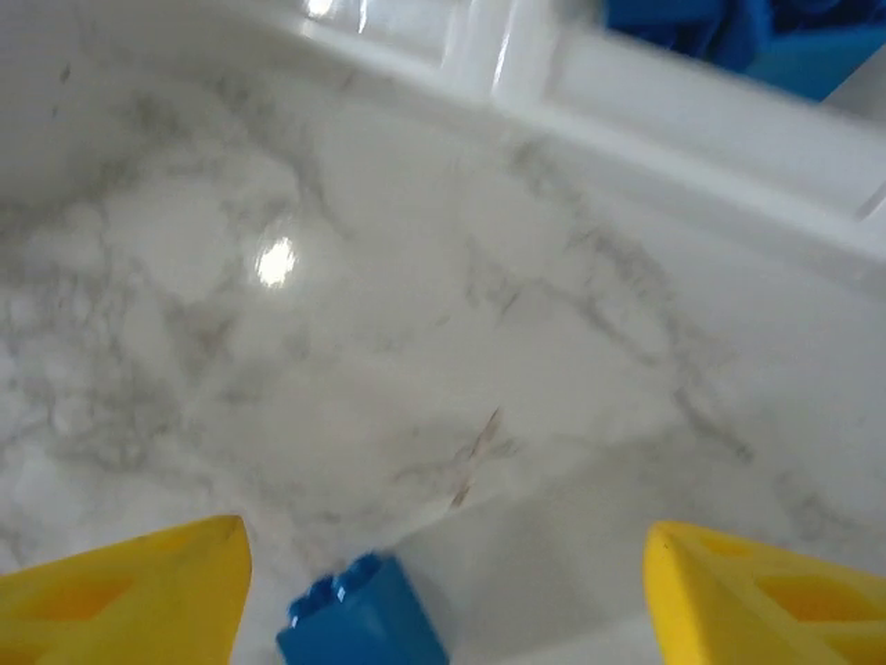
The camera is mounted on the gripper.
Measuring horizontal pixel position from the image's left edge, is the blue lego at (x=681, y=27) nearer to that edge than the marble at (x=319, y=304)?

no

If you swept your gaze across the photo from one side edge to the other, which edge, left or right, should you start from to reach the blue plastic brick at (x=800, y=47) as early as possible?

right

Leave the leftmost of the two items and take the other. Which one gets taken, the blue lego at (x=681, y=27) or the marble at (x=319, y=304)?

the blue lego

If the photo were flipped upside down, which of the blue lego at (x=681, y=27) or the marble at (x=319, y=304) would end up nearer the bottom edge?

the blue lego

